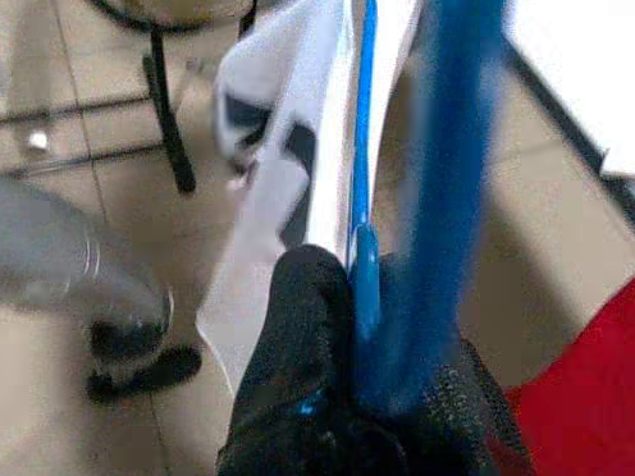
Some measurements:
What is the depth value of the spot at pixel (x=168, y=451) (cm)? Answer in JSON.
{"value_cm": 81.3}
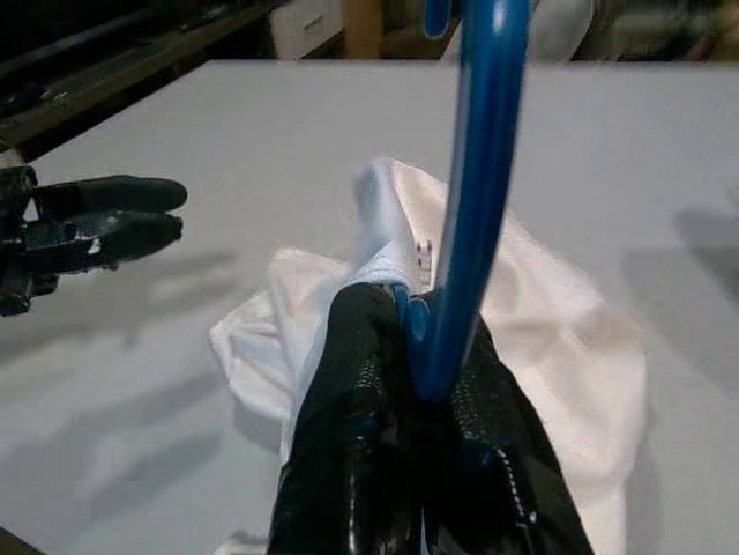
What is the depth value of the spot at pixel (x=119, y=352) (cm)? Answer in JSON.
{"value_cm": 28.6}
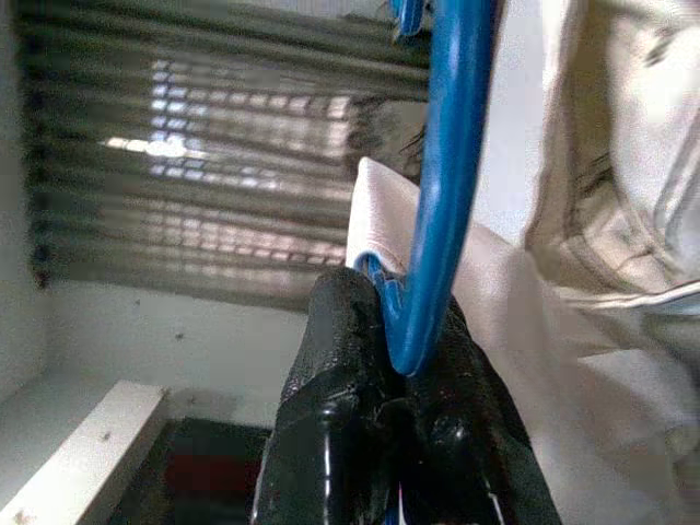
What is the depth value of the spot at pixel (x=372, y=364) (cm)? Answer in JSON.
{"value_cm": 6.2}
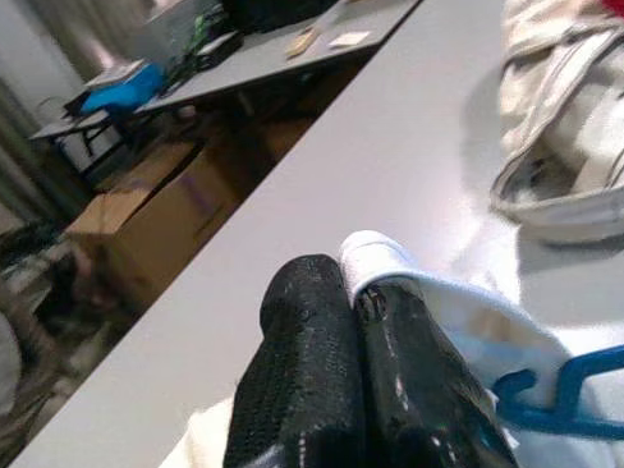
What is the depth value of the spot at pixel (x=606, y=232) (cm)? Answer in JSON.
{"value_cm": 34.0}
